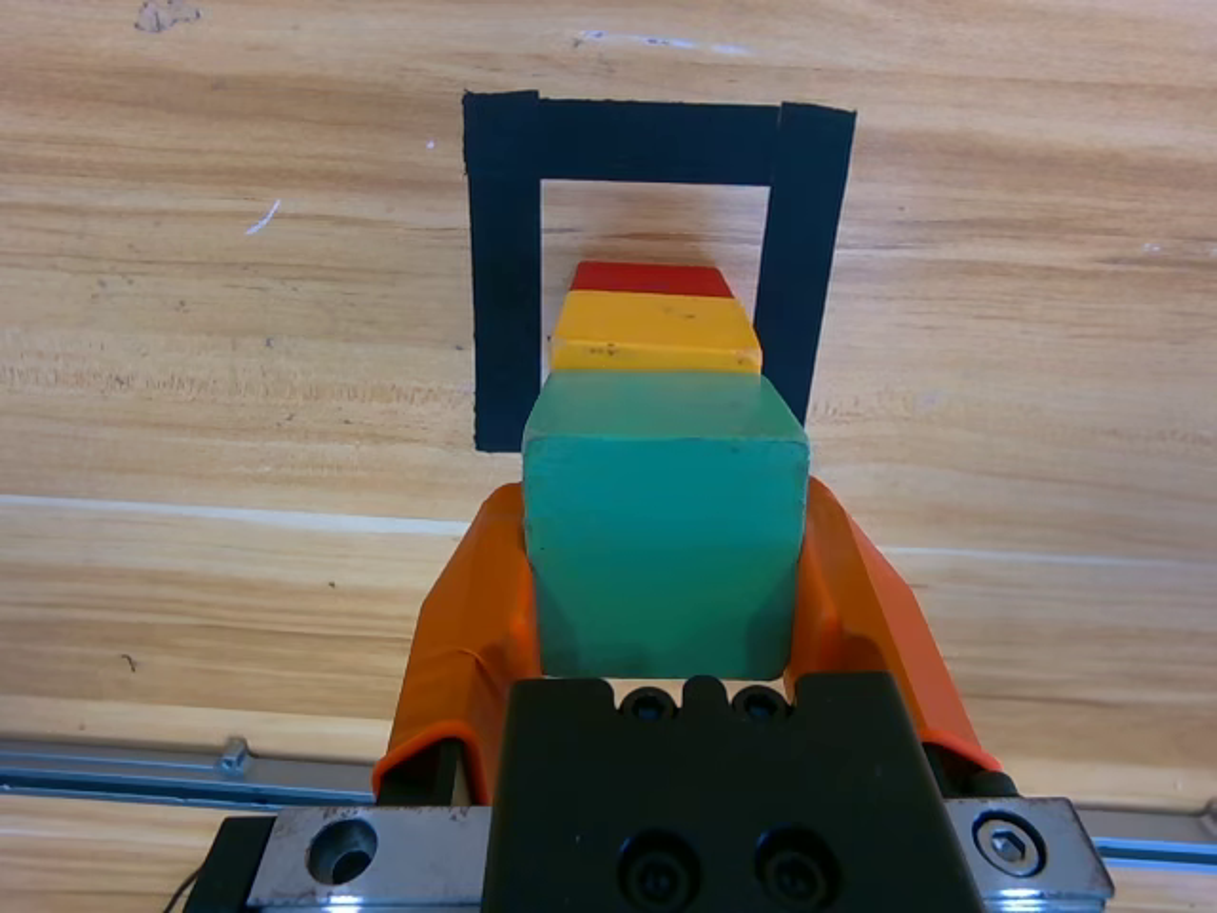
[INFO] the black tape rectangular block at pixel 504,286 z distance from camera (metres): 0.217
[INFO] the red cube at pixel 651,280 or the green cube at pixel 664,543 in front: green cube
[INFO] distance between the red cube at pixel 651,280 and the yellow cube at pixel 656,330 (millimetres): 45
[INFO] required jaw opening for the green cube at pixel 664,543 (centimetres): 4.2
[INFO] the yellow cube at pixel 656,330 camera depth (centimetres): 14.9
